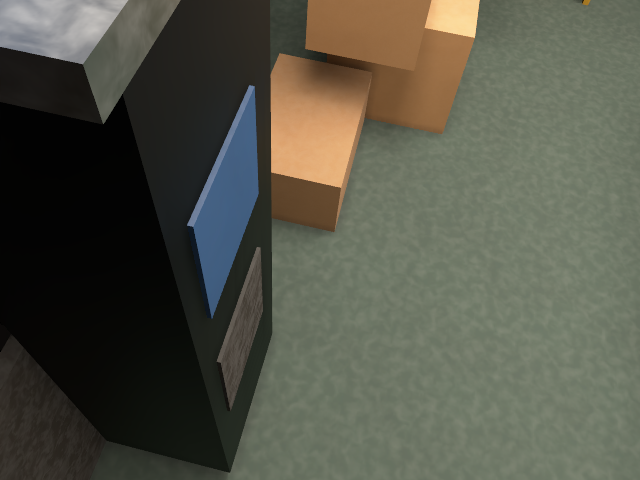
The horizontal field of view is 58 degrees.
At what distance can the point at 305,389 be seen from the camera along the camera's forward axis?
95.54 inches

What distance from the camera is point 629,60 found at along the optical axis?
12.426 ft

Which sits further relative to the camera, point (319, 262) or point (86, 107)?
point (319, 262)

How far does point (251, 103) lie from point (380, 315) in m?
1.637

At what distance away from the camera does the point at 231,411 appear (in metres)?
1.920

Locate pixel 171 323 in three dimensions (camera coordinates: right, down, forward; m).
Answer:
(-0.295, 0.166, 1.157)

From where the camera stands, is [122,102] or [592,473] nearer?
[122,102]

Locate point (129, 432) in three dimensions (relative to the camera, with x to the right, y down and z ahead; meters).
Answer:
(-0.671, 0.678, 2.049)

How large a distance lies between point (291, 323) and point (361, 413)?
0.495 metres

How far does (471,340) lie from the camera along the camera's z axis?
8.533 ft

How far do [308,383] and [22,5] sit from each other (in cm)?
204.3

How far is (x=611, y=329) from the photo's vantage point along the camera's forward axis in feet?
8.785

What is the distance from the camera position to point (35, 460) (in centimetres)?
172.0

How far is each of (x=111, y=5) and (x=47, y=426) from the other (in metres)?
1.518

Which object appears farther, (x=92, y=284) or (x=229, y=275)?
(x=229, y=275)

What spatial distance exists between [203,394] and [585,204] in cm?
240.6

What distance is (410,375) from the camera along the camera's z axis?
8.172ft

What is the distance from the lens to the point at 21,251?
1044 mm

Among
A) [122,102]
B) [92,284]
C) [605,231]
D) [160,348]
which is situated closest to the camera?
[122,102]

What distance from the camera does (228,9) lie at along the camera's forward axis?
37.43 inches

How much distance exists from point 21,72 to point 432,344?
2.238 m

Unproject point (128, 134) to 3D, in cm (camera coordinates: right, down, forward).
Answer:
(-23.2, -12.8, 70.6)

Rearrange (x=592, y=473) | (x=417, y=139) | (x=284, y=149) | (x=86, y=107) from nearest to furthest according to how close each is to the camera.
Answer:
(x=86, y=107) < (x=592, y=473) < (x=284, y=149) < (x=417, y=139)
